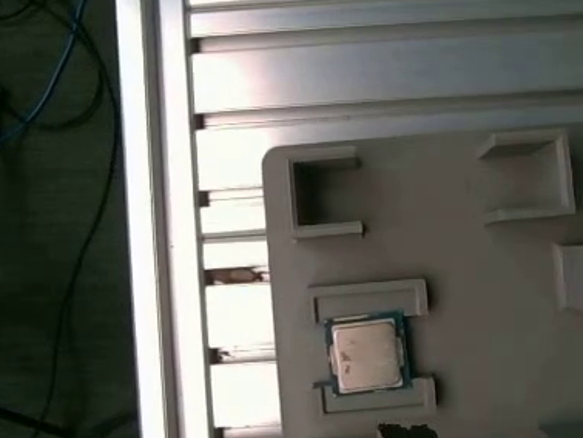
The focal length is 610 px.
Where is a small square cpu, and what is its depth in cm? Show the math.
Location: (367, 346)
Edge pixels: (363, 314), (372, 391)
Apparent span = √((372 − 363)² + (391 − 314)²) = 78 px
Real span ≈ 3.6 cm
Depth = focal length × real span / apparent span = 610 × 3.6 / 78 = 28.2 cm
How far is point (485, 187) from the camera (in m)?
0.305
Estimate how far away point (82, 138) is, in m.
1.154
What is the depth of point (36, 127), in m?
1.155
